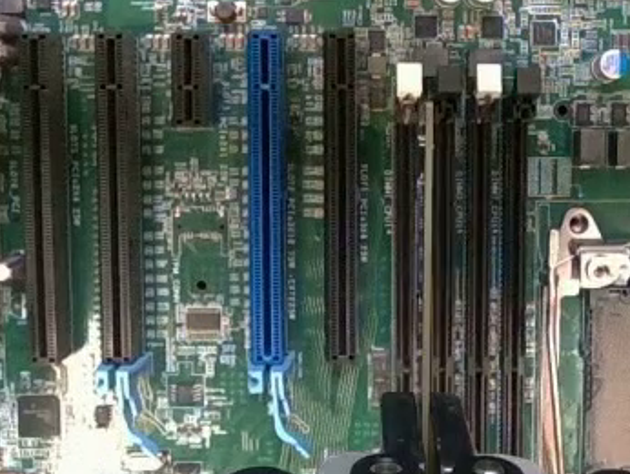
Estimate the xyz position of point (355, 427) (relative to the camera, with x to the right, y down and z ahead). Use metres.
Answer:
(0.012, 0.055, 0.210)

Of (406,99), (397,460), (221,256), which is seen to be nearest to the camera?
(397,460)

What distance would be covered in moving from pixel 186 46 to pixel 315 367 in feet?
0.315

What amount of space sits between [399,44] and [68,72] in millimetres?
93

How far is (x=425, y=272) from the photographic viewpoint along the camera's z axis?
0.194 metres

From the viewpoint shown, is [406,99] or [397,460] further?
[406,99]

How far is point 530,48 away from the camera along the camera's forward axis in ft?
0.640

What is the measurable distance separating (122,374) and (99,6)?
0.331 feet

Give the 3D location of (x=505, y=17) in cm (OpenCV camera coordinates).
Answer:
(5.3, -6.2, 19.5)

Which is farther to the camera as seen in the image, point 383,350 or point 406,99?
point 383,350

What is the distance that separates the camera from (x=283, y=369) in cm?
19.7

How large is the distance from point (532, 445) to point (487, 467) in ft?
0.339

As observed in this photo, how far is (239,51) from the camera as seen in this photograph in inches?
7.86

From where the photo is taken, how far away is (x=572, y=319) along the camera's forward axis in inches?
7.96

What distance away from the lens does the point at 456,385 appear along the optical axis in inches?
8.04

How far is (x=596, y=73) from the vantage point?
0.627ft

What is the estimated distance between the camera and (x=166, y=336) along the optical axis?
210 mm

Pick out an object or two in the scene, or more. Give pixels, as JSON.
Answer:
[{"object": "ram", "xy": [428, 245]}]
